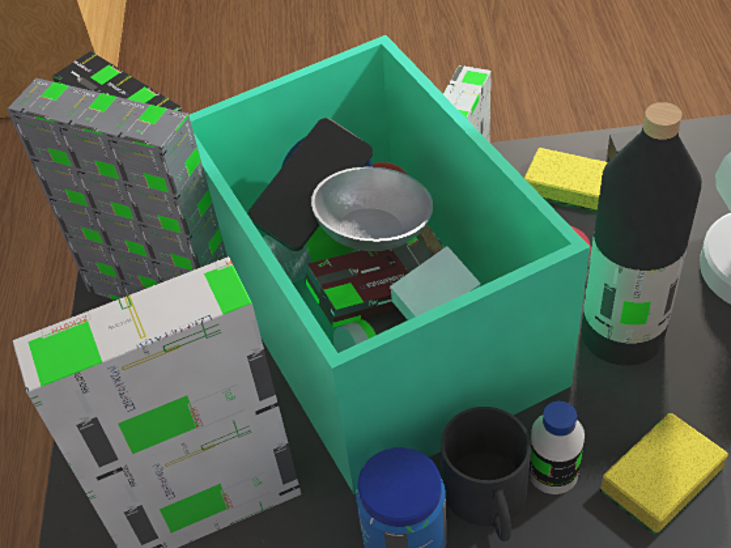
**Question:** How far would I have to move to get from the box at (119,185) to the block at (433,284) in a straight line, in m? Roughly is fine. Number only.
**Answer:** 0.34

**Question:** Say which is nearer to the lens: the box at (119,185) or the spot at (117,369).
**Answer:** spot at (117,369)

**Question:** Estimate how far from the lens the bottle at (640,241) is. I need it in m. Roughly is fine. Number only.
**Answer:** 0.96

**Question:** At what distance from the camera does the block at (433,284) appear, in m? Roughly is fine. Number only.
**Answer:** 0.99

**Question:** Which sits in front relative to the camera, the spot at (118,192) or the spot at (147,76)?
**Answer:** spot at (118,192)

